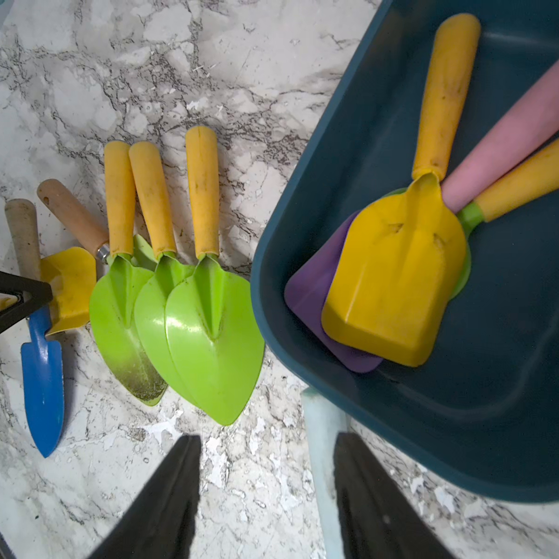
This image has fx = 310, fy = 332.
- What depth does the camera see the yellow shovel seen at column 404, row 245 at, in mm? Reply in plain English.
- It's 169 millimetres away.
- Based on this wrist cam shot, is the dark teal storage box seen at column 532, row 406 left of where the TCP is now?
- nope
- In the picture from the camera on the wrist, what's the up/down difference between the yellow shovel seen at column 404, row 245 and the gripper's direction line, in mm? Reply in plain English.
- Roughly 27 millimetres up.
- Does the yellow shovel seen at column 404, row 245 sit on the left-hand side of the gripper in this picture?
- nope
